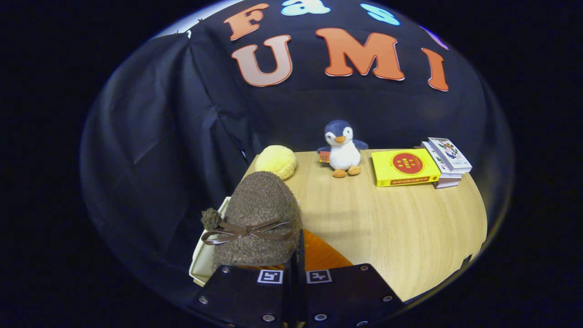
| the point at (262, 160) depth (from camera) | 543 mm |
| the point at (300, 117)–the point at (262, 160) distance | 353 mm |
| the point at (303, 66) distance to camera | 505 mm |
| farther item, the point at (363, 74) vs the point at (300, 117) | the point at (300, 117) |
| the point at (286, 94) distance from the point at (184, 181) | 763 mm |
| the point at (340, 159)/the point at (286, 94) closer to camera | the point at (340, 159) |
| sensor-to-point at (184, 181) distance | 668 mm |
